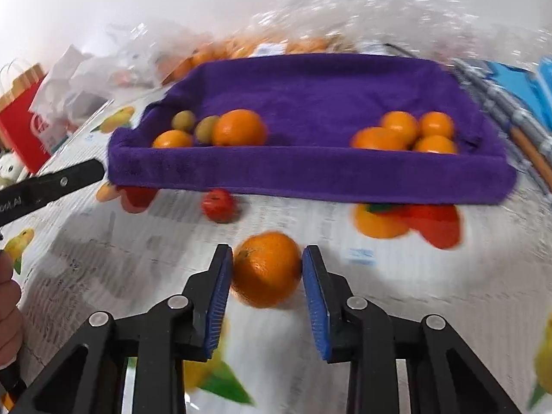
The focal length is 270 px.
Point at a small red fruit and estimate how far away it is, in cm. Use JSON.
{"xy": [218, 205], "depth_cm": 17.6}
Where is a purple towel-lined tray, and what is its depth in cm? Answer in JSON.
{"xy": [311, 101], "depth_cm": 28.4}
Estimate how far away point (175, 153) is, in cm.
19.4
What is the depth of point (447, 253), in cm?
13.7
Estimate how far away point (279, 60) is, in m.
0.32
